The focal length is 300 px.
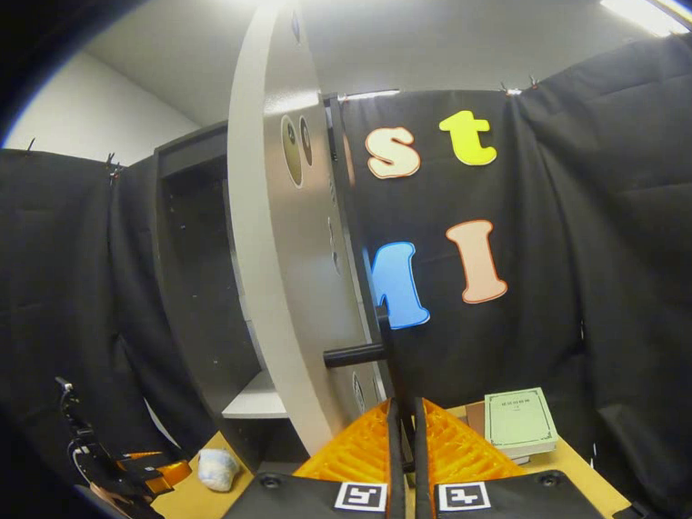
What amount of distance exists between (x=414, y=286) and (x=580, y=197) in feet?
2.246

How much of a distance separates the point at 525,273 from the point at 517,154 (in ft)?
1.774

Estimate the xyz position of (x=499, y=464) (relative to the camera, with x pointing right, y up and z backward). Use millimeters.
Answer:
(43, -71, -57)

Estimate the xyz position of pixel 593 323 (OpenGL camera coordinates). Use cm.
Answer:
(79.4, -22.6, -67.2)

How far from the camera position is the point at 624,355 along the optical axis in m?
0.545

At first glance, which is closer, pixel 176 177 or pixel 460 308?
pixel 176 177

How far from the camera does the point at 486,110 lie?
98.7 cm

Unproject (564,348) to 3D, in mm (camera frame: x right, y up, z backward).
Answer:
(779, -364, -790)

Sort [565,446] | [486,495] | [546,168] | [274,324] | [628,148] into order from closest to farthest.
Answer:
[486,495], [274,324], [565,446], [628,148], [546,168]

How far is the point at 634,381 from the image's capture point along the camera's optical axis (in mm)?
485

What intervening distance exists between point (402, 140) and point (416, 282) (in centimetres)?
59.3

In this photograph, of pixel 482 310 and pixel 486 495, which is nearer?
pixel 486 495

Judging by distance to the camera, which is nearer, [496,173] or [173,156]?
[173,156]

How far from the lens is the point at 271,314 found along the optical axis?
98mm

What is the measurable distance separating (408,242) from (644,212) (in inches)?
30.58

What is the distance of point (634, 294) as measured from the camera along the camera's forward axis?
0.539 meters

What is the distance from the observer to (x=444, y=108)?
100.7 centimetres

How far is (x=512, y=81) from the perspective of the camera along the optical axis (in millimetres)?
980

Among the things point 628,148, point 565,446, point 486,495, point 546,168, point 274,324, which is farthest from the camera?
point 546,168

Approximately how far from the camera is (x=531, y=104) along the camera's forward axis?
877 mm

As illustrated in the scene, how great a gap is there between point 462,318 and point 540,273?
0.345 m

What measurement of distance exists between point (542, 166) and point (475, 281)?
1.915 feet

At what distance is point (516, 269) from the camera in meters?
0.901
